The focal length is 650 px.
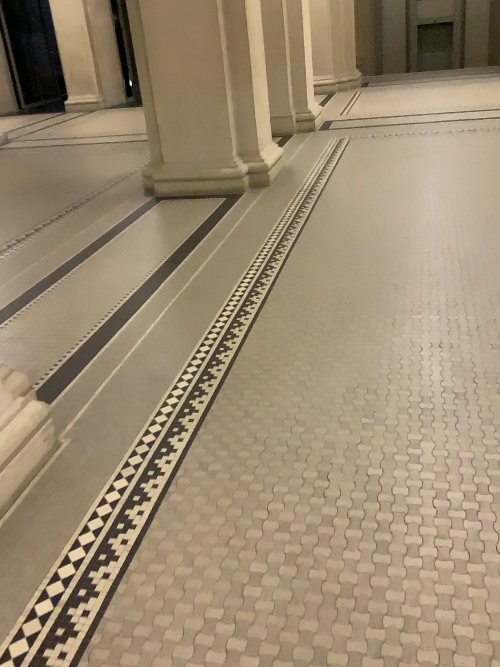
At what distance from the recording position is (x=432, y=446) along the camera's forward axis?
2151 mm

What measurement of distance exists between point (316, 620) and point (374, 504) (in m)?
0.44

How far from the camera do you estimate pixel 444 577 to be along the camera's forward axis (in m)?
1.68

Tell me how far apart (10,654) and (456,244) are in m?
3.09

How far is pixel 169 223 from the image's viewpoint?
4840 millimetres

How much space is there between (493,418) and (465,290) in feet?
3.63

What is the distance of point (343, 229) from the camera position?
423 centimetres

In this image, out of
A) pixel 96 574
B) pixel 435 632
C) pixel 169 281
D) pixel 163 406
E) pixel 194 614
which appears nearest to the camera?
pixel 435 632

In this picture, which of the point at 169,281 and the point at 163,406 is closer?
the point at 163,406

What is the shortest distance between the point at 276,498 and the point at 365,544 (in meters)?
0.32

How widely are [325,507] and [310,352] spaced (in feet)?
3.18

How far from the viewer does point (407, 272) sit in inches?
137

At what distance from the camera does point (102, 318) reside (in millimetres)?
3356

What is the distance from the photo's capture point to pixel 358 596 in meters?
1.66

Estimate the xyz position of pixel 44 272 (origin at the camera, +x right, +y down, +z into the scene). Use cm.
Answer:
(-130, -39, 410)

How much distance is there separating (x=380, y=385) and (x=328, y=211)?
7.77ft

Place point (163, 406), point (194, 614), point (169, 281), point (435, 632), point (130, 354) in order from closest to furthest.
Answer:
point (435, 632), point (194, 614), point (163, 406), point (130, 354), point (169, 281)

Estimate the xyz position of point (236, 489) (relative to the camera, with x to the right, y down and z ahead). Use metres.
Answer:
(-0.04, 0.49, 2.07)

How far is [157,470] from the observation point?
2186 mm

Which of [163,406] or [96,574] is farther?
[163,406]

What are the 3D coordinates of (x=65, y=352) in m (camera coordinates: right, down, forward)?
(-0.86, 0.08, 3.02)

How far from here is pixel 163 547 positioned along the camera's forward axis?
1871 mm
